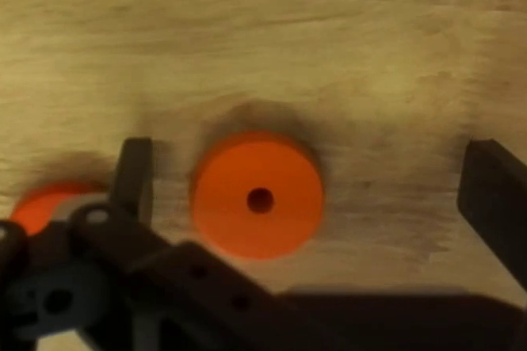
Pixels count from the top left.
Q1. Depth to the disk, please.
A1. Around 15.8 cm.

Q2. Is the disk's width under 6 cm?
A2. Yes.

